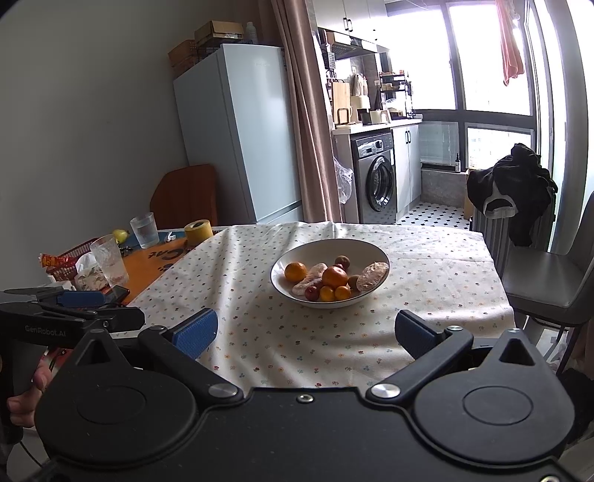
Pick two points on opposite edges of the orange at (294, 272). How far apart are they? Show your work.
Physical size ≈ 4.1 cm
Edges: (284, 272), (307, 272)
Size in the image = 307 - 284 = 23 px
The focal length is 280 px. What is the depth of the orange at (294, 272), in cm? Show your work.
Distance from the camera = focal length × physical size / size in the image = 280 × 4.1 / 23 = 49.9 cm
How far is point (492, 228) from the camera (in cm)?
113.6
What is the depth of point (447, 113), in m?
2.348
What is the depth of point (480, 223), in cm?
118.1
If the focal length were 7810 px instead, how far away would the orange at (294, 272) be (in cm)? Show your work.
Distance from the camera = focal length × physical size / size in the image = 7810 × 4.1 / 23 = 1392.2 cm
